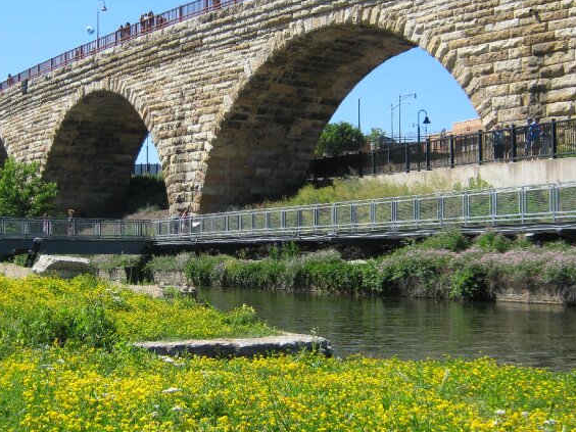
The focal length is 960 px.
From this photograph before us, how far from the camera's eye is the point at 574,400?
6769mm

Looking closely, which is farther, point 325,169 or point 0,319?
point 325,169

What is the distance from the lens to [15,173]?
42048 mm

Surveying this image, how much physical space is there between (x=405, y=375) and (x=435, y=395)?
3.80ft

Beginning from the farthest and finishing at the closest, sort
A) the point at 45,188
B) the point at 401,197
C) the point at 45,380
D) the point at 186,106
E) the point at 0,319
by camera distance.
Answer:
1. the point at 45,188
2. the point at 186,106
3. the point at 401,197
4. the point at 0,319
5. the point at 45,380

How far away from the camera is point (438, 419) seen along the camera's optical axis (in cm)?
561

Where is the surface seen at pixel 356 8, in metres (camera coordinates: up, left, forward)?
(5.88, -1.95, 27.24)

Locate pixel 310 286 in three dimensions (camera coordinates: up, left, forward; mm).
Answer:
(-1778, -575, 24217)

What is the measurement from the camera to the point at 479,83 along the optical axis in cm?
2397

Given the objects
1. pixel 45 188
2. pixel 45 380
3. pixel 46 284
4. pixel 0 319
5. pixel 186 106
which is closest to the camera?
pixel 45 380

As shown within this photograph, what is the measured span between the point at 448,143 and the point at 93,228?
12.7 metres

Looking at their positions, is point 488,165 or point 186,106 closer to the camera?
point 488,165

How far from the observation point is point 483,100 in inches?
940

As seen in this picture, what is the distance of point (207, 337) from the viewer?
9.52m

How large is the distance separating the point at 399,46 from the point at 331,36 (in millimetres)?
2775

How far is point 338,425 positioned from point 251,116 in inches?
1088

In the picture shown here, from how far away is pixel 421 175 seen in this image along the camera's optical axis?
88.7ft

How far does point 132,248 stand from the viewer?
1278 inches

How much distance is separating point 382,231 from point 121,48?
1828 centimetres

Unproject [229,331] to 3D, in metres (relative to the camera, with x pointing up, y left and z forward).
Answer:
(-1.20, 0.61, 9.93)

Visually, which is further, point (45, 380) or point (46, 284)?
point (46, 284)

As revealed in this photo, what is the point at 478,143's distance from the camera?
2456 cm

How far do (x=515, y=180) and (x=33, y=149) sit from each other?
98.3 ft
